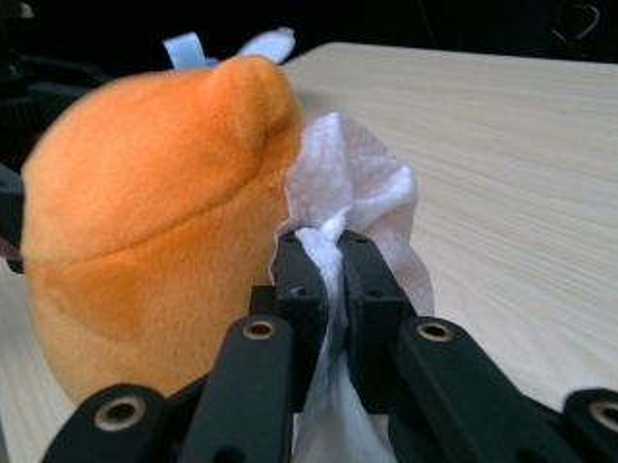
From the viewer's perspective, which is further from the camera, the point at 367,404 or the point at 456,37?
the point at 456,37

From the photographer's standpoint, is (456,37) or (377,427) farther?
(456,37)

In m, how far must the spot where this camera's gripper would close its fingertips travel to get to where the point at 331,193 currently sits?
0.02

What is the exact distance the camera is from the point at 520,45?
4.967ft

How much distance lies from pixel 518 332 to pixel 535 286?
0.119 feet

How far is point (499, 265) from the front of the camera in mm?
268

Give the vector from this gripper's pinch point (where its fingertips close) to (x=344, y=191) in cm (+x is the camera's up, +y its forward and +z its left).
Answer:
(1.9, 1.6, -1.0)

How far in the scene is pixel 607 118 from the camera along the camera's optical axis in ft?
1.21

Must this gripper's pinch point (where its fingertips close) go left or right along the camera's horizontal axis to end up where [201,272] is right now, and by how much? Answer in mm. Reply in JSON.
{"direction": "left", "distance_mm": 32}

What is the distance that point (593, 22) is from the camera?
151.5 cm

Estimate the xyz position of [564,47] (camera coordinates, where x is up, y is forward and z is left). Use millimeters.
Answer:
(653, 1539, -901)

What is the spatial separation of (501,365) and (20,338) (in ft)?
1.05

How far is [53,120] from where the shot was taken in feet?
0.60

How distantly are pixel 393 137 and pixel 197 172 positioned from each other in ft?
1.06

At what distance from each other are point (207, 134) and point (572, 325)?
0.700 feet

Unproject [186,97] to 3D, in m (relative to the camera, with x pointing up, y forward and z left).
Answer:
(0.040, 0.123, 0.037)

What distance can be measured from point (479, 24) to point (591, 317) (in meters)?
1.51

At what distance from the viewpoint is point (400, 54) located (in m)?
0.59

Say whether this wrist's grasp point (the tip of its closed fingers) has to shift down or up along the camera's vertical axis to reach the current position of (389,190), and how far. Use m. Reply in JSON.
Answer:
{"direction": "up", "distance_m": 0.021}

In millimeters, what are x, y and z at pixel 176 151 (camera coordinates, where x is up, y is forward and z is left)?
(23, 118, 38)

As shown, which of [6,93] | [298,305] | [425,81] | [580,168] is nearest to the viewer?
[298,305]

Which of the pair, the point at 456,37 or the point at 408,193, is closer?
the point at 408,193

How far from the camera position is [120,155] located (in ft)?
0.38

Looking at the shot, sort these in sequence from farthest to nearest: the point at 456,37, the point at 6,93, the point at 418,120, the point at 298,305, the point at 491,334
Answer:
1. the point at 456,37
2. the point at 418,120
3. the point at 491,334
4. the point at 6,93
5. the point at 298,305

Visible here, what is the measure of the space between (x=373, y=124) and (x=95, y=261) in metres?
0.38

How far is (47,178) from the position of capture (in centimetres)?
11.7

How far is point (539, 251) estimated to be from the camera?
27.1 cm
